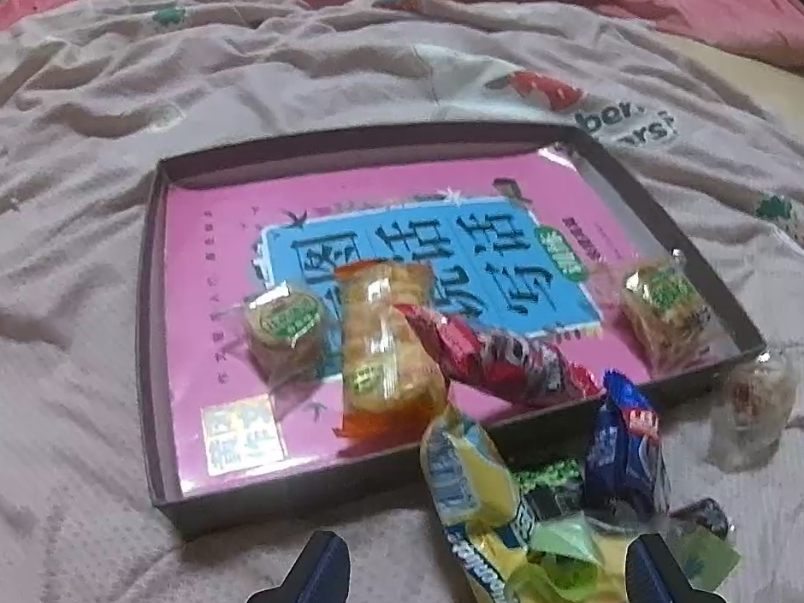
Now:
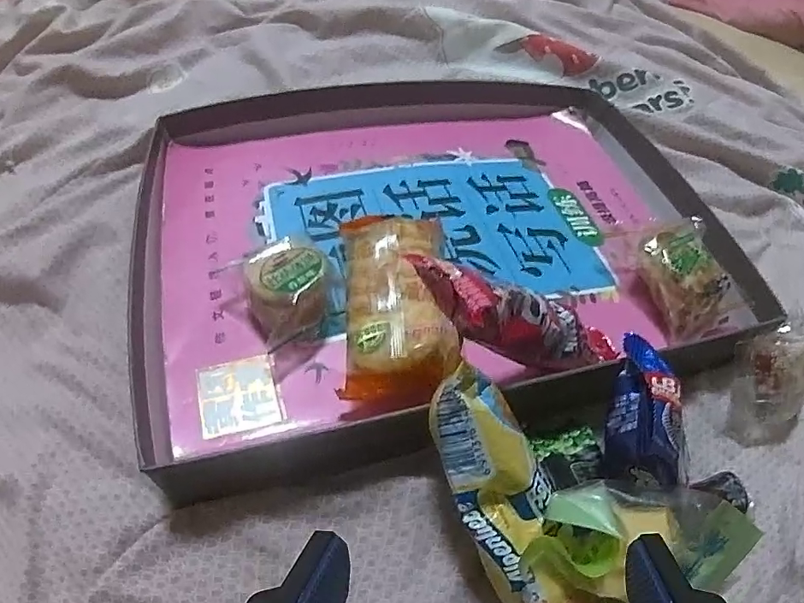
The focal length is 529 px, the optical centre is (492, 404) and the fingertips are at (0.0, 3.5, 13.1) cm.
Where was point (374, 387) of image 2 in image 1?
[369, 425]
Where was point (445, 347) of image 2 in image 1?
[434, 388]
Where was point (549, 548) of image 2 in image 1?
[533, 575]
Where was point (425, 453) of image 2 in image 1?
[417, 487]
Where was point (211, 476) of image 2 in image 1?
[218, 510]
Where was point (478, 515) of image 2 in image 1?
[466, 545]
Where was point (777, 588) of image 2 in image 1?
out of view
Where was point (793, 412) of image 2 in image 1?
[773, 437]
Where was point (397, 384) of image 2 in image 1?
[390, 423]
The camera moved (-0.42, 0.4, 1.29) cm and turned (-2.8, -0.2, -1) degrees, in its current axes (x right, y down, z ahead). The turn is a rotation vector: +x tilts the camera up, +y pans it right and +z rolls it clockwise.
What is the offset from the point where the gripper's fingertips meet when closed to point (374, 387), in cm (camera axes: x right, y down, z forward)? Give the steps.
Match in image 1: (369, 425)
Lens distortion: too large to triangulate
Estimated depth ≈ 19.1 cm
Right of the camera = (x − centre x) × depth / focal length = (374 − 492) × 19.1 / 529 = -4.3 cm
Down from the camera = (y − centre y) × depth / focal length = (387 − 404) × 19.1 / 529 = -0.6 cm
From the fingertips = (right, down, depth) − fingertips = (-4.3, -0.6, 19.1) − (0.0, 3.5, 13.1) = (-4.3, -4.1, 6.0) cm
Would the fingertips close on that exact spot? no
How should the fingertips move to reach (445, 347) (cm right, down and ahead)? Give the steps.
Match in image 1: (434, 388)
Lens distortion: small
With the camera's turn undone = (434, 388) rotated by (2.8, 0.2, 1) degrees = (436, 361)
Disparity in y = 361 − 347 = 14 px
Pixels from centre = 361 − 404 = -43 px
Depth = (focal length × move down − pixels from centre × move ahead) / disparity = (529 × 0.4 − (-43) × 1.29) / 14 = (211.6 − (-55.47)) / 14 = 267.07 / 14 = 19.1 cm
Right of the camera = (x − centre x) × depth / focal length = (445 − 492) × 19.1 / 529 = -1.7 cm
Down from the camera = (y − centre y) × depth / focal length = (347 − 404) × 19.1 / 529 = -2.1 cm
From the fingertips = (right, down, depth) − fingertips = (-1.7, -2.1, 19.1) − (0.0, 3.5, 13.1) = (-1.7, -5.6, 6.0) cm
Would the fingertips close on that exact spot? no
